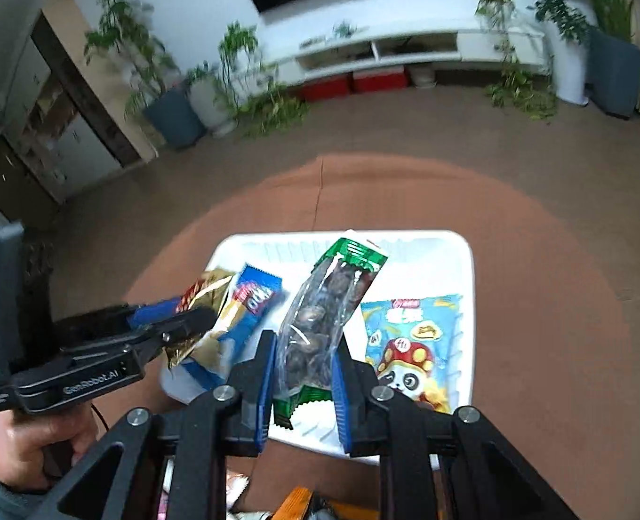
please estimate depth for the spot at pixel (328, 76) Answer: Approximately 167.6 centimeters.
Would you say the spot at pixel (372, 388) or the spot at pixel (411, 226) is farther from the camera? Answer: The spot at pixel (411, 226).
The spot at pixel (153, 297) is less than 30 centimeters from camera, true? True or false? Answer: False.
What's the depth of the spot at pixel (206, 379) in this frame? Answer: Approximately 23.5 centimeters.
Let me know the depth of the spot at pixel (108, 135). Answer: Approximately 231.7 centimeters.
